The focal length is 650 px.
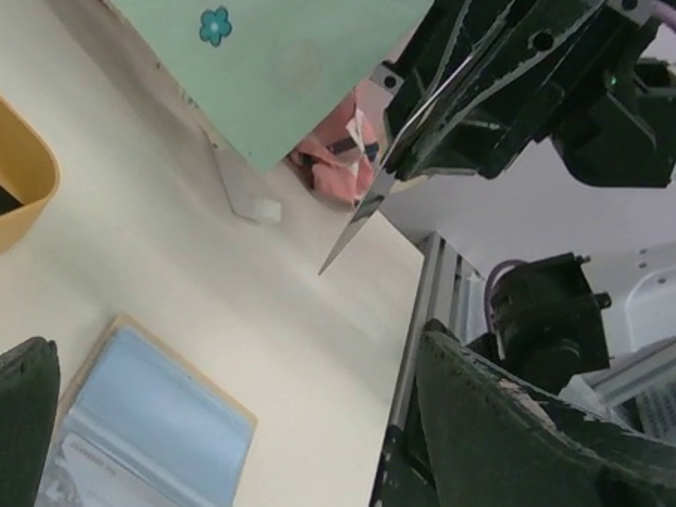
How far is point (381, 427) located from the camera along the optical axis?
1.555 feet

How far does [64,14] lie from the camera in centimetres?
52.1

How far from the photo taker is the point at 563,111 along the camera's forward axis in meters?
0.374

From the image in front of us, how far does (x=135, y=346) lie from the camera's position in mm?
333

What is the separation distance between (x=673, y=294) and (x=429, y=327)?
213 millimetres

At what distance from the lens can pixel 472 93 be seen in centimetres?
25.8

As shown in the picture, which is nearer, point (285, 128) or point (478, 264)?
point (285, 128)

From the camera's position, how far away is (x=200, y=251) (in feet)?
1.475

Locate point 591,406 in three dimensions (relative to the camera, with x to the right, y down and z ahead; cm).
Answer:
(28.9, 17.8, 79.0)

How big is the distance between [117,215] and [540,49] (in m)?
0.268

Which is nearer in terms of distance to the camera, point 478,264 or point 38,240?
point 38,240

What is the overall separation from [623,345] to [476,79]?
288mm

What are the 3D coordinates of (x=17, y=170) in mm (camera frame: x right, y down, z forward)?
(-182, -47, 345)

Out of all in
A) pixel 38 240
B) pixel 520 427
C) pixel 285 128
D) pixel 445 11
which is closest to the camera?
pixel 520 427

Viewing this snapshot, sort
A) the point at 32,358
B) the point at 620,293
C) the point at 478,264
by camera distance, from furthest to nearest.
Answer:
the point at 478,264 → the point at 620,293 → the point at 32,358

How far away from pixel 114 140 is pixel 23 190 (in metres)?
0.123

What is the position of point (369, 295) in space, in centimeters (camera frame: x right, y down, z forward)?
(2.6, 3.9, 59.0)

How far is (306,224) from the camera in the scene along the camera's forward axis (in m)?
0.591

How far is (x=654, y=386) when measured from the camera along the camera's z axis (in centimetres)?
88.2

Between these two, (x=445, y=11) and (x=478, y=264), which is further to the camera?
(x=478, y=264)

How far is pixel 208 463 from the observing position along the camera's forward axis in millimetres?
326

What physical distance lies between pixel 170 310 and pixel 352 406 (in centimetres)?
15.4

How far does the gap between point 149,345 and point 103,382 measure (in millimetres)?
43
